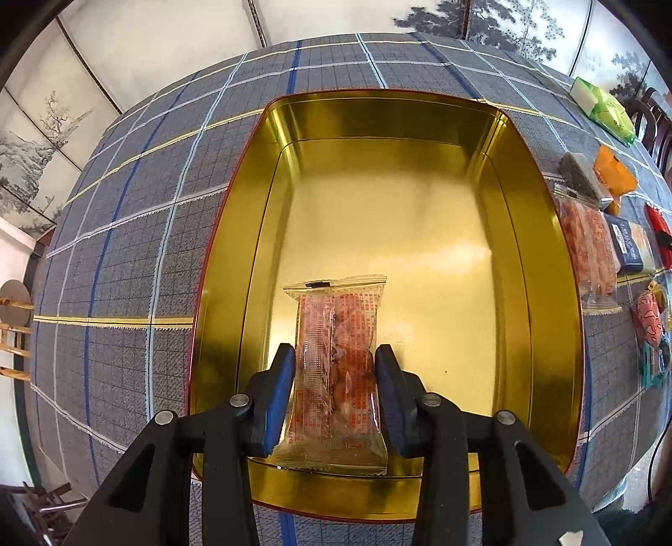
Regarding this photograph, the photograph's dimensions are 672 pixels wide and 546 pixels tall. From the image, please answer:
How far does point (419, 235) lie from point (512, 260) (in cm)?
6.7

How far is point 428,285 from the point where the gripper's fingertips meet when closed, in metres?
0.066

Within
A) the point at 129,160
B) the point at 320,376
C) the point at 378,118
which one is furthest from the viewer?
the point at 129,160

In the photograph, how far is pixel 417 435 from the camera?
6.4 centimetres

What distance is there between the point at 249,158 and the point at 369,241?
8.9 cm

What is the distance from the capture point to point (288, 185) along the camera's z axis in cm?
17.6

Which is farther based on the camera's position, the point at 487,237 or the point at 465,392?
the point at 487,237

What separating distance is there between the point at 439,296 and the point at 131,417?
0.238m

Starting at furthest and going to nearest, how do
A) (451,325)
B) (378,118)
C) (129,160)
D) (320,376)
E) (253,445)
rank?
1. (129,160)
2. (378,118)
3. (451,325)
4. (320,376)
5. (253,445)

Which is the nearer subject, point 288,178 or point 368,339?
point 368,339

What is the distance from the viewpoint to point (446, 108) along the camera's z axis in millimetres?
145

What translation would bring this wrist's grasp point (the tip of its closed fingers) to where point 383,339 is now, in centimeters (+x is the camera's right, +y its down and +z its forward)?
(2.7, -0.6, 0.6)

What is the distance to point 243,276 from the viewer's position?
141 mm

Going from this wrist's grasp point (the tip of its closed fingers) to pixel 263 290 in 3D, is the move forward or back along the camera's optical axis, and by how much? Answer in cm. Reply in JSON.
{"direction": "forward", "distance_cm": 2.1}

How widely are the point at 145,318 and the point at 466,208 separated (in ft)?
0.818

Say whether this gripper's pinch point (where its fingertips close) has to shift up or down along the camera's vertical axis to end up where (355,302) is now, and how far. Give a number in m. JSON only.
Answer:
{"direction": "up", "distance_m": 0.027}

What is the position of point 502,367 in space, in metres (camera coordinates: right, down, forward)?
(0.098, 0.048, 0.122)

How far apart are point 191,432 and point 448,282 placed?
5.76 inches

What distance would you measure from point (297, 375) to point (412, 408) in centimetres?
6.0

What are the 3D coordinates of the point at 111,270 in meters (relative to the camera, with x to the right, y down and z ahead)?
(-0.214, -0.015, 0.180)

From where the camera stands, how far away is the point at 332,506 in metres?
0.105

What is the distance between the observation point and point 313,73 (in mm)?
243

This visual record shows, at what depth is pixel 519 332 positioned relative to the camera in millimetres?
127

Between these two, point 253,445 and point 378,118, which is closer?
point 253,445

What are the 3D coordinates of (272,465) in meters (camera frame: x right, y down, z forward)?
(-0.034, 0.100, 0.117)

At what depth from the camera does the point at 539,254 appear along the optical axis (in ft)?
0.384

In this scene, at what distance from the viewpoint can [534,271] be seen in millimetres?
122
